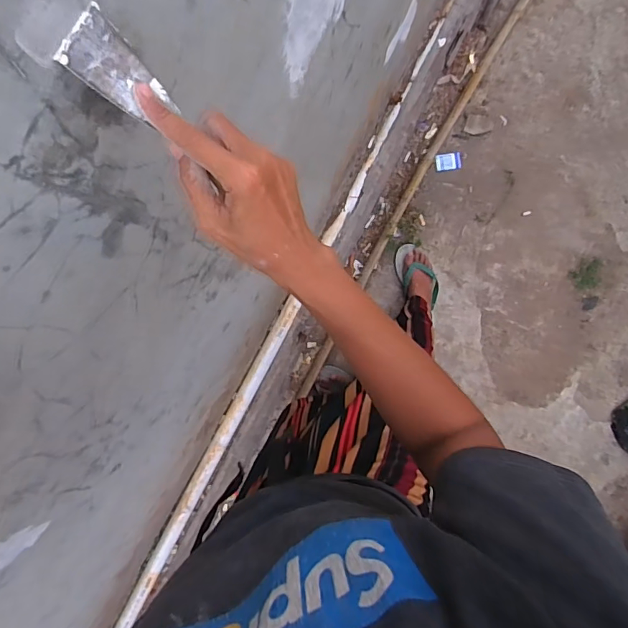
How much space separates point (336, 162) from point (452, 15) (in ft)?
1.873

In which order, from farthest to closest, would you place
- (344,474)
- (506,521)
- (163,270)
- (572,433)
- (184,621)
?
(572,433) > (344,474) > (163,270) > (184,621) > (506,521)

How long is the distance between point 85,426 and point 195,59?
413 millimetres

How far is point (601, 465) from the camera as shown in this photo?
50.84 inches

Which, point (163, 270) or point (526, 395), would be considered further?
point (526, 395)

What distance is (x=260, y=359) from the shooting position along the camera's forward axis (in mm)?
1309

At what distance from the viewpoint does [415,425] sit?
0.367 metres

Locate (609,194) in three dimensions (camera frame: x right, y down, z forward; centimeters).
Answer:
(83.3, -33.5, 124.4)

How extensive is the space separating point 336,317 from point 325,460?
33.9 cm

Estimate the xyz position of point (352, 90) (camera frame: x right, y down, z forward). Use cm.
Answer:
(7.5, -40.8, 84.9)

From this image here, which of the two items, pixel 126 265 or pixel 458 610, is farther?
pixel 126 265

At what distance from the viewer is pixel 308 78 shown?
62.7 centimetres

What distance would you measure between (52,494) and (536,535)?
541 mm

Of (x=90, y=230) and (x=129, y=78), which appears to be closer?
(x=129, y=78)

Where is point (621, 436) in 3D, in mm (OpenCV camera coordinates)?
(892, 353, 1255)

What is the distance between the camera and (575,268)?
4.129ft

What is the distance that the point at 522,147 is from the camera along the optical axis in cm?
125.8

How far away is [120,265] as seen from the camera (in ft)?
1.431

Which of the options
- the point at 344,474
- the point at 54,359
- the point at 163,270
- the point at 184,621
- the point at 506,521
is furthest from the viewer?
the point at 344,474

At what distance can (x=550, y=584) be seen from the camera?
8.14 inches

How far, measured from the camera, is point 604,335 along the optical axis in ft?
4.123

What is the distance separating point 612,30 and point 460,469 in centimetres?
144.0

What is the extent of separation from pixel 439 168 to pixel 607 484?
1060 mm
